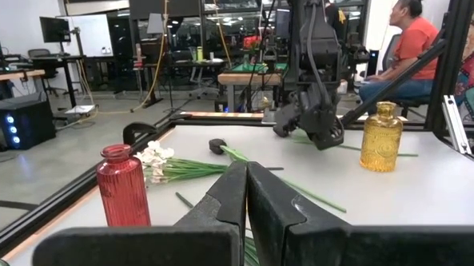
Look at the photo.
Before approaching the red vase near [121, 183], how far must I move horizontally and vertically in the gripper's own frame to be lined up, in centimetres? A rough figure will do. left by 12 cm and down by 10 cm
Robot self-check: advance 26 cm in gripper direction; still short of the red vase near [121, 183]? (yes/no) no
